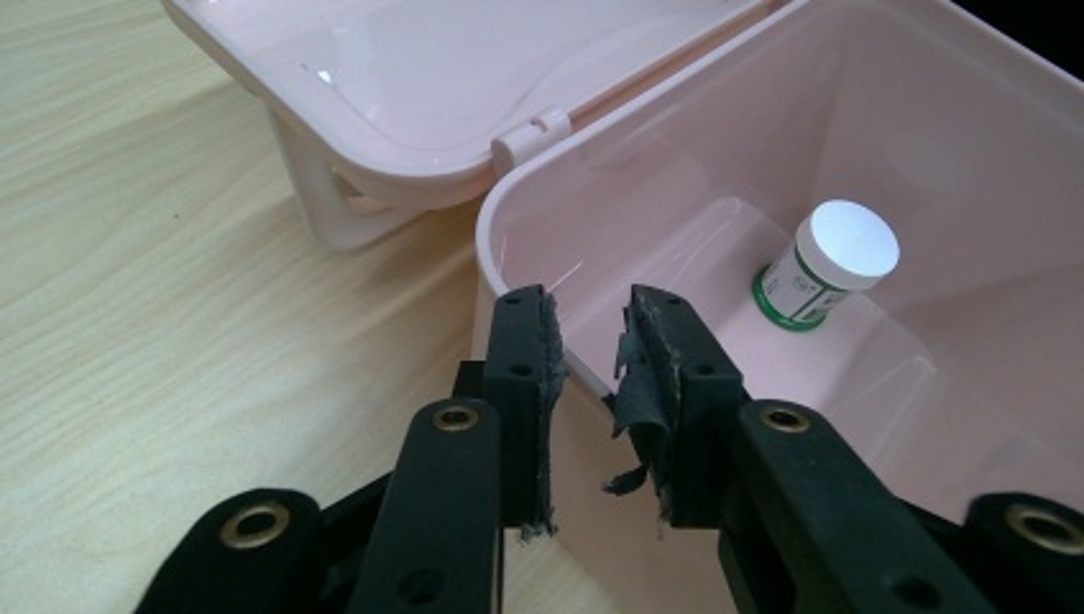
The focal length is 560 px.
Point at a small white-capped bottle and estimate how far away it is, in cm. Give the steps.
Pixel: (842, 254)
Opposite edges: (772, 320), (877, 215)
Span in the image = sqrt((877 - 772)**2 + (320 - 215)**2) = 148 px
Actual span ~ 6.5 cm
Depth = focal length * actual span / span in the image = 560 * 6.5 / 148 = 24.6 cm
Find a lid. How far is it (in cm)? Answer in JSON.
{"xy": [400, 80], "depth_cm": 18.8}
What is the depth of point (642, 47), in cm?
18.5
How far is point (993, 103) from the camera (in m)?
0.209
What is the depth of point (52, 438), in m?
0.199
